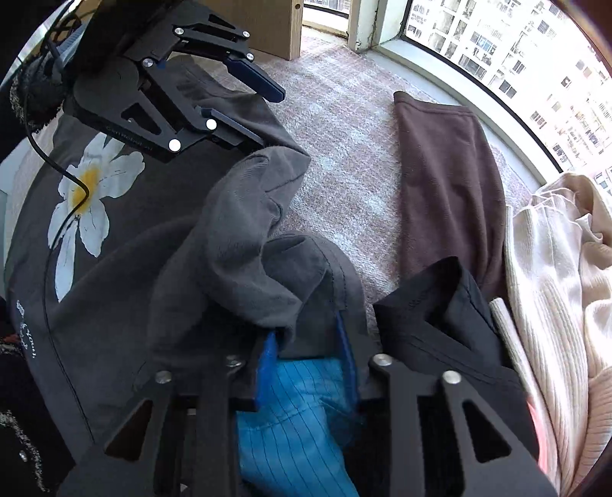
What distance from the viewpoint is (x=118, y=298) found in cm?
13.7

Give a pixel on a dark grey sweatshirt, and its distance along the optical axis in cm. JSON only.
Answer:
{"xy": [115, 249], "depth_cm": 15.1}

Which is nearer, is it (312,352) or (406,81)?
(312,352)

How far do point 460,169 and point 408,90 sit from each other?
106mm

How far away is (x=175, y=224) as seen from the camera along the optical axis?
15.0 cm

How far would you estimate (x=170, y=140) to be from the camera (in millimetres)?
96

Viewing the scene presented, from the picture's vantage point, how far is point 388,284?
14.4 cm

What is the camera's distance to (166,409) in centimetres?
4.8

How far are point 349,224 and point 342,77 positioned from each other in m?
0.16

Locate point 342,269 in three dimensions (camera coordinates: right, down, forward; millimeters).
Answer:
(19, 7, 127)

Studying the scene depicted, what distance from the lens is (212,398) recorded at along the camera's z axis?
0.184 ft

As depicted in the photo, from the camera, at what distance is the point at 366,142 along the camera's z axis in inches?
6.55

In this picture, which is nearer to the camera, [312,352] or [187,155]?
[312,352]

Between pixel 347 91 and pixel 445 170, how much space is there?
11.6 centimetres

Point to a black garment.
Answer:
[440,306]

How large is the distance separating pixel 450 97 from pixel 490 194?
127 mm

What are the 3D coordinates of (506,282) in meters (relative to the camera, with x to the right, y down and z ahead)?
(0.143, 0.019, 0.125)

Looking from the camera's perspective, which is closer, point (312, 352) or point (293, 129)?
point (312, 352)

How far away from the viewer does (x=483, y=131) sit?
16.1cm
